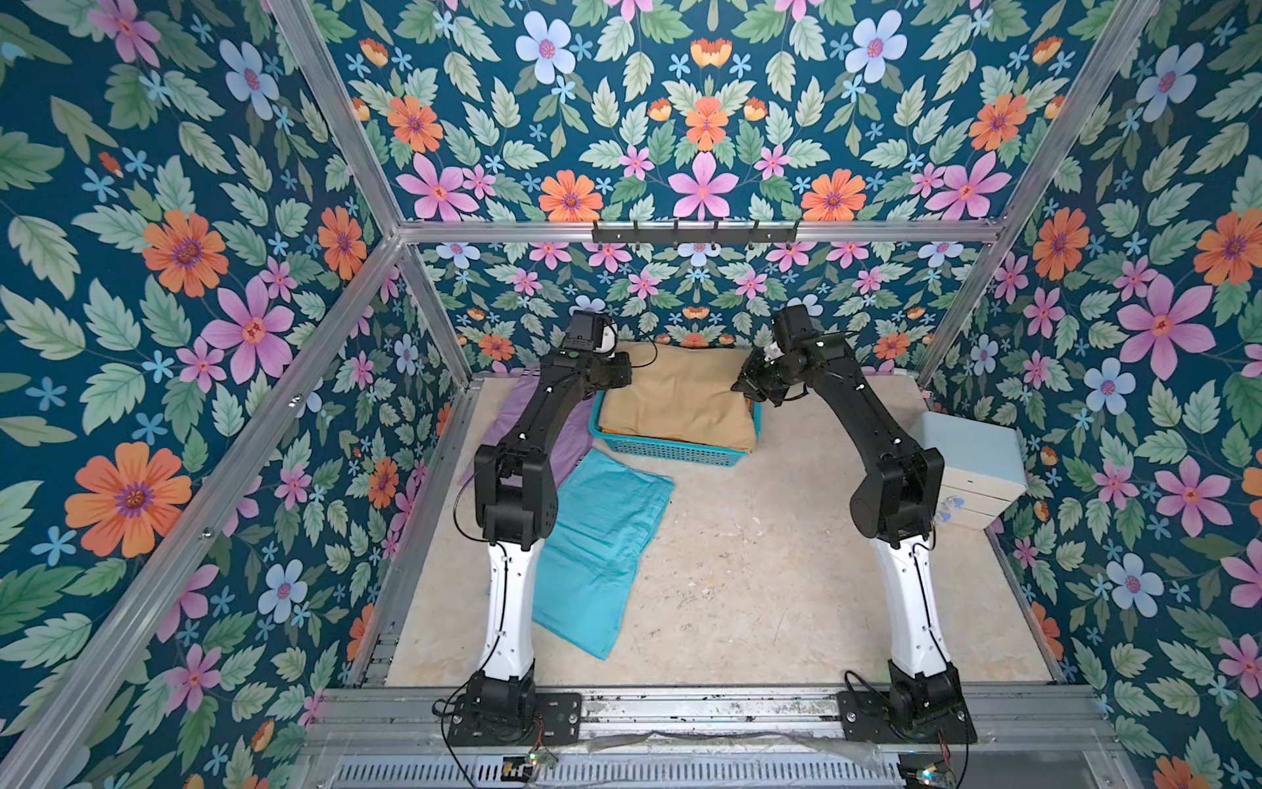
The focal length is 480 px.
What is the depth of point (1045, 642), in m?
0.87
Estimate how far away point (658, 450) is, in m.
1.02
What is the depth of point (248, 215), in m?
0.65
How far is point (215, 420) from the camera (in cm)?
60.6
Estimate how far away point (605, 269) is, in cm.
104.2
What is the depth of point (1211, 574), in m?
0.61
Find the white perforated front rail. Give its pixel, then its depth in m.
(643, 771), 0.713 m
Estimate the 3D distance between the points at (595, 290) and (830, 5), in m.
0.64
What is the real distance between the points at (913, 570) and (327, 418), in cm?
93.6
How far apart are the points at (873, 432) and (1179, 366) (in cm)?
42.6
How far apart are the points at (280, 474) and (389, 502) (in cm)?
27.9
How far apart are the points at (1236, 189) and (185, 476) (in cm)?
130.1
